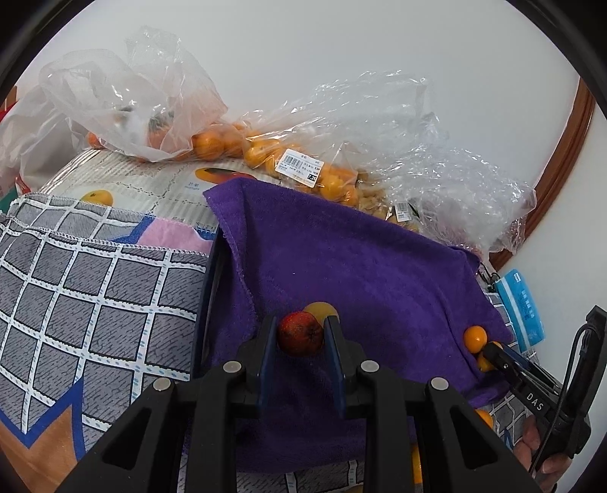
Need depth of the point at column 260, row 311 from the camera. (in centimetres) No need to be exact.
15 cm
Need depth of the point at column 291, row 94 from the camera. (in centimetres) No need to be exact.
27 cm
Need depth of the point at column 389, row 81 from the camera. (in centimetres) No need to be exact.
21 cm
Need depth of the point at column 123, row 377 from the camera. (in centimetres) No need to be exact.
9 cm
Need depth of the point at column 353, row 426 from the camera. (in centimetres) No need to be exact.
12 cm
